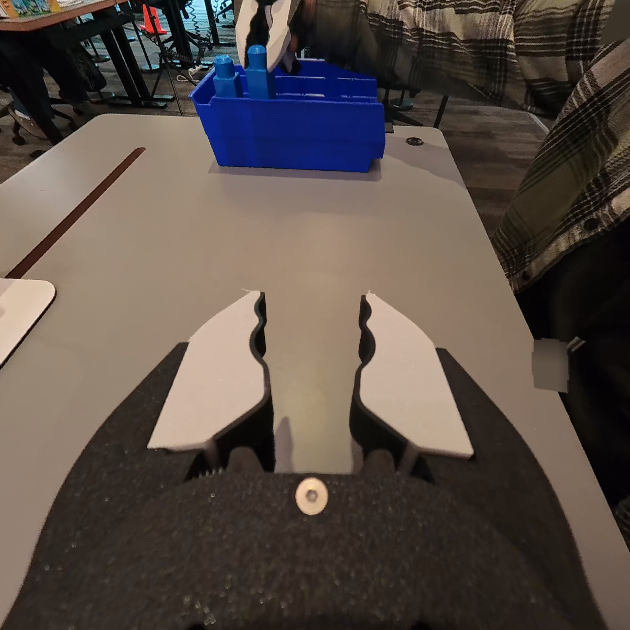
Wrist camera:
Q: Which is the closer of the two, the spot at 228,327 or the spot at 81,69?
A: The spot at 228,327.
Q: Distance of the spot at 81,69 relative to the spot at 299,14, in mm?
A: ~3291 mm.
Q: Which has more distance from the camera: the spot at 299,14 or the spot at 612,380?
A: The spot at 299,14.
